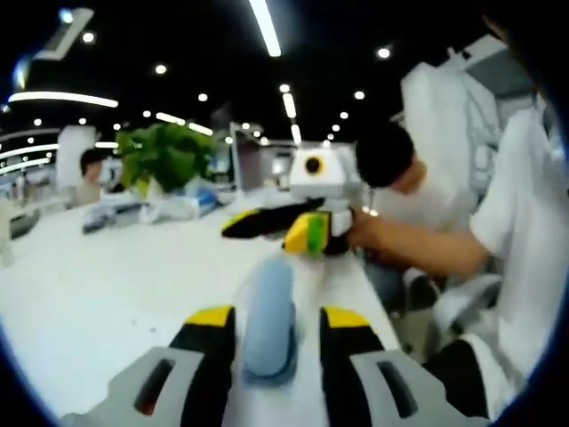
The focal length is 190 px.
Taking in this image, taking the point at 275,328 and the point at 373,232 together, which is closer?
the point at 275,328

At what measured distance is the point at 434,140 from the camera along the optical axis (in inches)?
63.19

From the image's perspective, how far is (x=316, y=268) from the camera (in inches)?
8.78

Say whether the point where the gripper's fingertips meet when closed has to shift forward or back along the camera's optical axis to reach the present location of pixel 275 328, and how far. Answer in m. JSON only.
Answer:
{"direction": "back", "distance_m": 0.044}

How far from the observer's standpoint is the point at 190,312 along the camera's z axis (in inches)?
5.10

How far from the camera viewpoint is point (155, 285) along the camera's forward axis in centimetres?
15.7

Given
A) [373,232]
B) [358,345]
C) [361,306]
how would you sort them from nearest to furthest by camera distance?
[358,345]
[361,306]
[373,232]

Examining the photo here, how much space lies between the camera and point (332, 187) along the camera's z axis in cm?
22.5

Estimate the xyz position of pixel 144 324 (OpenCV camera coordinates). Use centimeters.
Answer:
(-10.9, 8.1, 10.2)

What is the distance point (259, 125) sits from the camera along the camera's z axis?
4.670 m

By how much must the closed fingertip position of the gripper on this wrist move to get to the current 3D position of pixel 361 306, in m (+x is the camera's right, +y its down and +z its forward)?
(0.073, 0.027, 0.024)

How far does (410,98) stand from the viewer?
1.863 metres

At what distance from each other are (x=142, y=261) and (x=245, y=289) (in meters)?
0.153

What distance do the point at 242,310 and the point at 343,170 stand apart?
0.192 m

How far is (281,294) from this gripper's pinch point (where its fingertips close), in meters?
0.034

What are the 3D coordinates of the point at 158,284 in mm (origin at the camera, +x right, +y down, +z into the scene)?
(-130, 67, 160)

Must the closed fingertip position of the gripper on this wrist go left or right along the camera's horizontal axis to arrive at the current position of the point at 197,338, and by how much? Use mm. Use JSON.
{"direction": "left", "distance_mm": 37}

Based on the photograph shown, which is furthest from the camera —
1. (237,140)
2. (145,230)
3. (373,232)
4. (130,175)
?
(237,140)

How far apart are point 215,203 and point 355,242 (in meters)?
0.422

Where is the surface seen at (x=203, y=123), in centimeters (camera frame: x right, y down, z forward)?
(-229.9, -280.8, 459.5)

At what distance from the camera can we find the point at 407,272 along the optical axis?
54.8 centimetres

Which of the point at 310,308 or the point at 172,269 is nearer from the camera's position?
the point at 310,308

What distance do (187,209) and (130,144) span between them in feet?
0.805

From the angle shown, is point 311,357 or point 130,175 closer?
point 311,357

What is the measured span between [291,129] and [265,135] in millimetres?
735

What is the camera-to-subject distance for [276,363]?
0.225ft

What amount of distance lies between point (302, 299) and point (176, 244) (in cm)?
22.1
